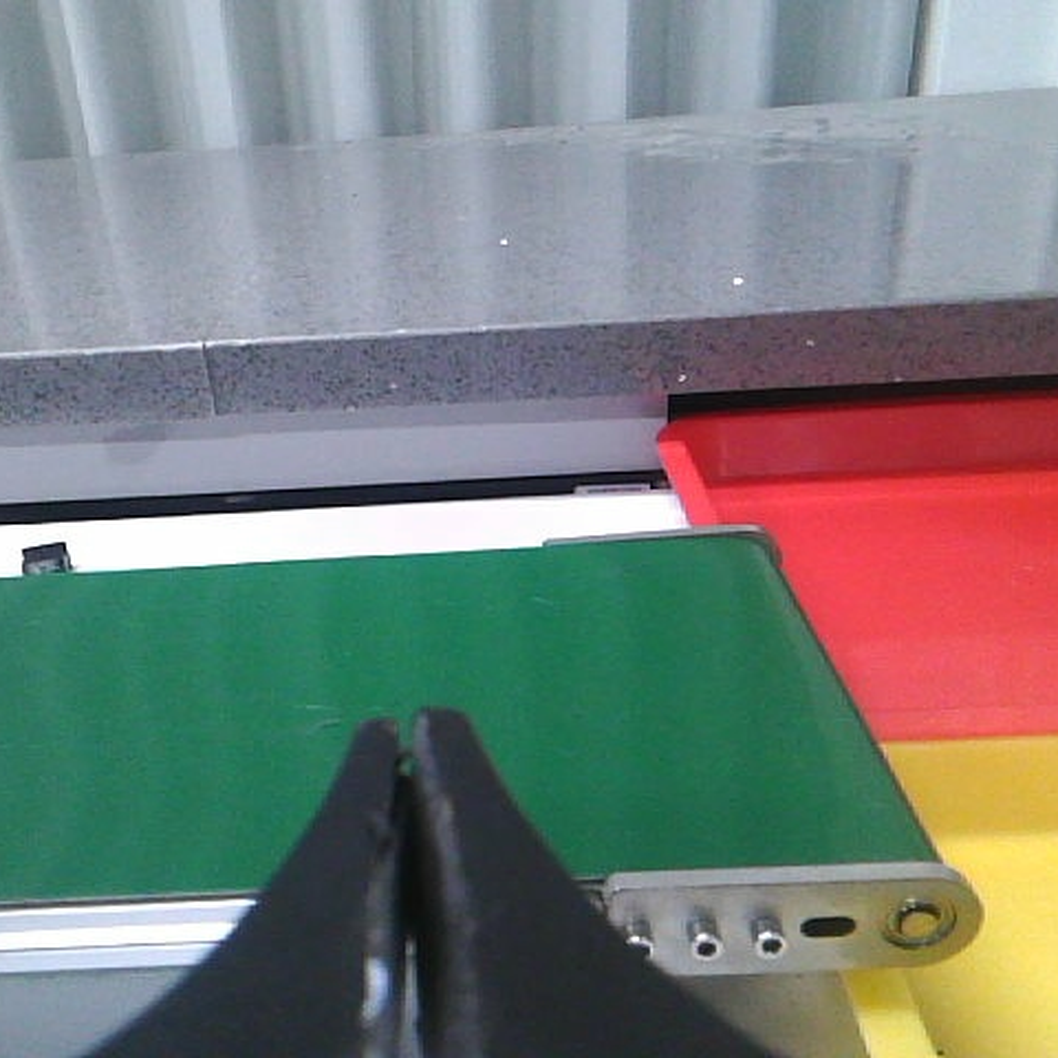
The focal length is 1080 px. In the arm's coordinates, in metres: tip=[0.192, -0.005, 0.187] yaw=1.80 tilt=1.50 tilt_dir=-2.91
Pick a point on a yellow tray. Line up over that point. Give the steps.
Yellow tray: pixel (1008, 904)
Spot straight below the gripper: below the picture
Error right in the picture ≈ 0.145 m
Error up in the picture ≈ 0.142 m
Picture right, in the arm's axes = (cos(yaw), sin(yaw)) = (cos(1.80), sin(1.80)) = (-0.227, 0.974)
Picture up, in the arm's axes = (-sin(yaw), cos(yaw)) = (-0.974, -0.227)
Move = error right * picture right + error up * picture up = 0.145 * (-0.227, 0.974) + 0.142 * (-0.974, -0.227) = (-0.171, 0.109) m
Goal = tip + move = (0.192, -0.005) + (-0.171, 0.109) = (0.021, 0.104) m
Distance to move = sqrt((-0.171)^2 + 0.109^2) = 0.203 m
Already lined up (within 0.02 m)? 0.203 >= 0.02, so no
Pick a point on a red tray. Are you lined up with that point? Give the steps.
Red tray: pixel (942, 554)
Spot straight below the gripper: below the picture
Error right in the picture ≈ 0.209 m
Error up in the picture ≈ 0.331 m
Picture right, in the arm's axes = (cos(yaw), sin(yaw)) = (cos(1.80), sin(1.80)) = (-0.227, 0.974)
Picture up, in the arm's axes = (-sin(yaw), cos(yaw)) = (-0.974, -0.227)
Move = error right * picture right + error up * picture up = 0.209 * (-0.227, 0.974) + 0.331 * (-0.974, -0.227) = (-0.370, 0.128) m
Goal = tip + move = (0.192, -0.005) + (-0.370, 0.128) = (-0.178, 0.123) m
Distance to move = sqrt((-0.370)^2 + 0.128^2) = 0.392 m
Lined up (within 0.02 m)? 0.392 >= 0.02, so no
